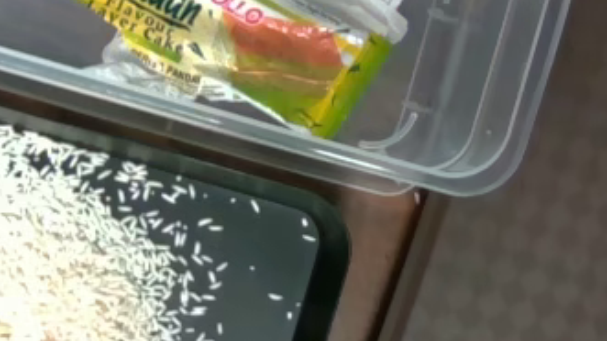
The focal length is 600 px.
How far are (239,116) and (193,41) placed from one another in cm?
3.8

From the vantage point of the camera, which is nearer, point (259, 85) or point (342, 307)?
point (259, 85)

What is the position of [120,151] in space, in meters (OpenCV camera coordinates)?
(-0.084, -0.008, 0.285)

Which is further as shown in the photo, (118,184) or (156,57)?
(118,184)

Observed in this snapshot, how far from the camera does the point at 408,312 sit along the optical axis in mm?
289

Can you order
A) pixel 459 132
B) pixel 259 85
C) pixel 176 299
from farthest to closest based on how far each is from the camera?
pixel 176 299 → pixel 259 85 → pixel 459 132

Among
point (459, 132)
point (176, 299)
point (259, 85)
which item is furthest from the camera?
point (176, 299)

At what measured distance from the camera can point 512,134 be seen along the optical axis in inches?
7.38

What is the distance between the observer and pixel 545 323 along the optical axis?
292 mm

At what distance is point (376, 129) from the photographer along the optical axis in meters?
0.287

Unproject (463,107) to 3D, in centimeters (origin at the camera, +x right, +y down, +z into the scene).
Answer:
(7.0, -2.7, 25.8)

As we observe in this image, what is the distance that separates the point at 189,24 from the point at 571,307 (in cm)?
22.9

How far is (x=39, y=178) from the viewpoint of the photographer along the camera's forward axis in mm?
282

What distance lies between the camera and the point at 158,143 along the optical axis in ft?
0.937

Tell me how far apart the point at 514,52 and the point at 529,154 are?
0.355 ft

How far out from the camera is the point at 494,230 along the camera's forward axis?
0.293 metres

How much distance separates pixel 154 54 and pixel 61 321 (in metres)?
0.132

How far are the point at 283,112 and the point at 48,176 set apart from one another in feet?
0.375

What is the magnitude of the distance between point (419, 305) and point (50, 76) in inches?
7.53

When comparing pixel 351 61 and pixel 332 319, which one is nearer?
pixel 351 61

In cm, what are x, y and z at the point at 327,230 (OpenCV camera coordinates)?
(1.2, 2.9, 28.8)

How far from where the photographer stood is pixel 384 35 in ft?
0.873

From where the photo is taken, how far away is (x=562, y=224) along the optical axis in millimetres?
295
